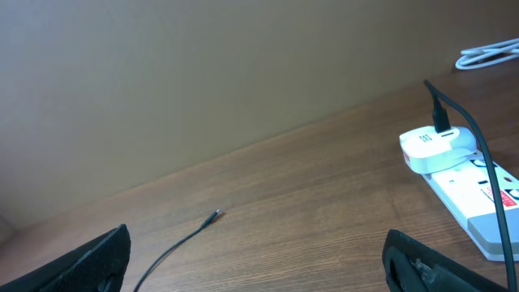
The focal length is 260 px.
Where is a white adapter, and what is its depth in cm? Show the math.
Position in the image: (435, 150)
Opposite edges: (433, 126), (445, 168)
Size in pixels = √((445 - 433)² + (168 - 126)²) = 44 px
Actual size ≈ 5.2 cm
Depth = focal length · actual size / size in pixels = 260 · 5.2 / 44 = 30.7 cm
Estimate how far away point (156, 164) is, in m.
0.70
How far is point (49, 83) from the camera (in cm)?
62.2
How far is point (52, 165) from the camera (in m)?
0.73
